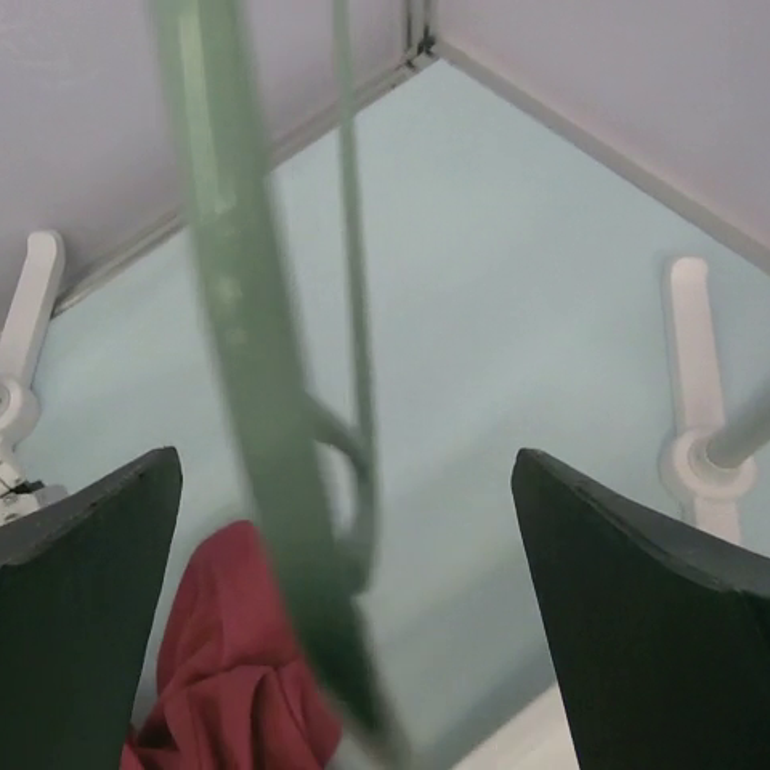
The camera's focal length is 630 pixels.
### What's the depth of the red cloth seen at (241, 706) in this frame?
38cm.

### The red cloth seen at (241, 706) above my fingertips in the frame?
No.

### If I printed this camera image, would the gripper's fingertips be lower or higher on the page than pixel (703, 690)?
Higher.

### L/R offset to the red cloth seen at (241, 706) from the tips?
6cm to the left.

